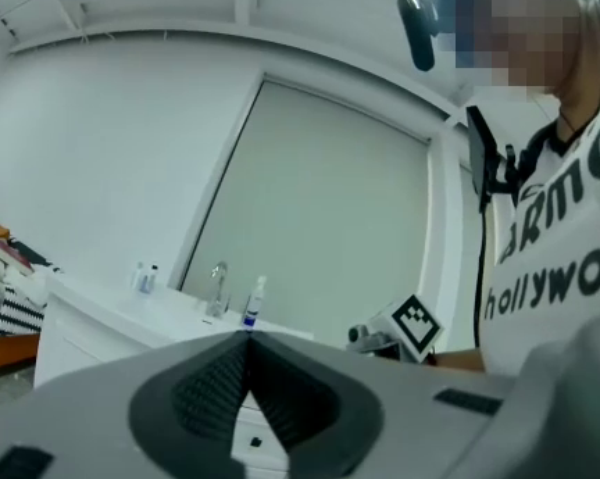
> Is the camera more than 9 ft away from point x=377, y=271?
no
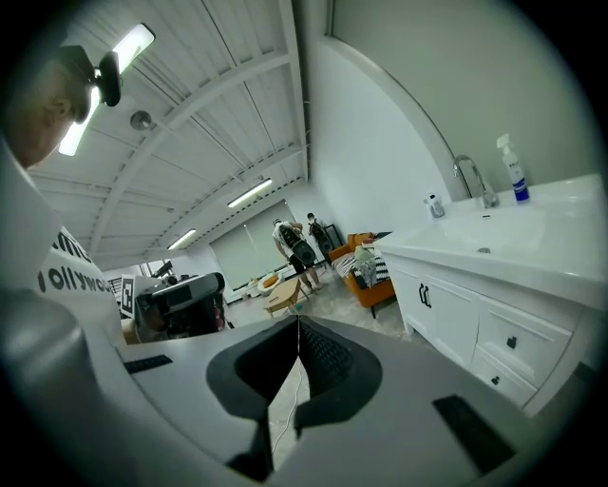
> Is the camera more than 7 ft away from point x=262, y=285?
yes
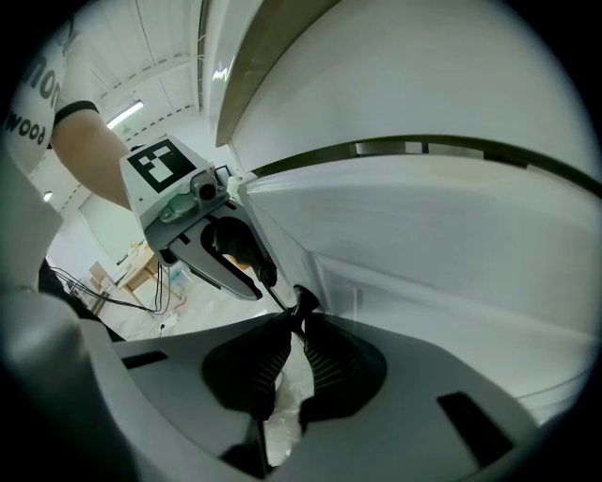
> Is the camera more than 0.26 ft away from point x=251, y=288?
yes
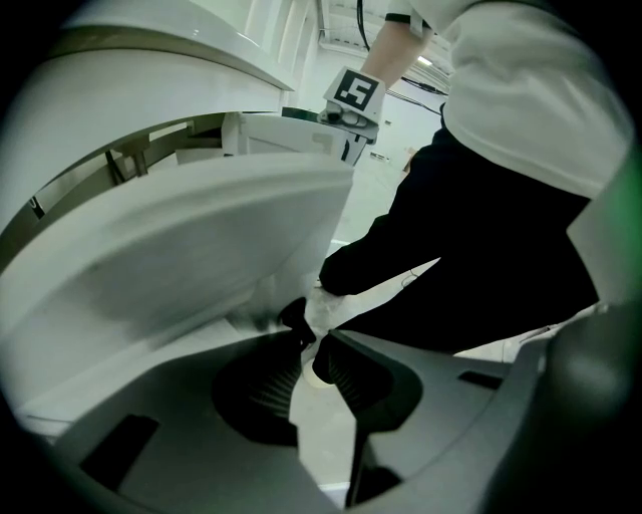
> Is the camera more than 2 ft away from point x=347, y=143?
no
